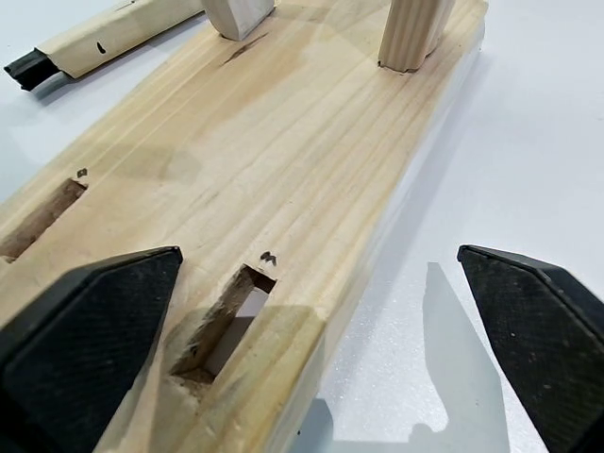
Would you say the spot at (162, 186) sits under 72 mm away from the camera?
Nope

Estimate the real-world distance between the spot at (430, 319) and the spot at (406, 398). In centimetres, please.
3.2 cm

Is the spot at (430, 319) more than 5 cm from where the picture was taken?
Yep

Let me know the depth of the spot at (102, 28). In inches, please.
8.6 in

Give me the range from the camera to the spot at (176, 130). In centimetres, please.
14.4 cm

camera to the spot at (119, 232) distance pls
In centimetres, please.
11.4 cm

